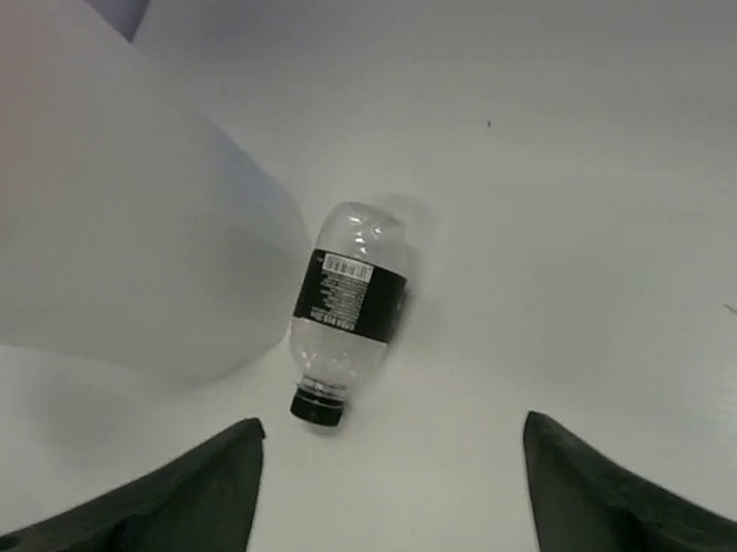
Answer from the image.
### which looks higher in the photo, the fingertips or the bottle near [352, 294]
the bottle near [352, 294]

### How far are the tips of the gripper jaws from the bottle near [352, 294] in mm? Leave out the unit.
215

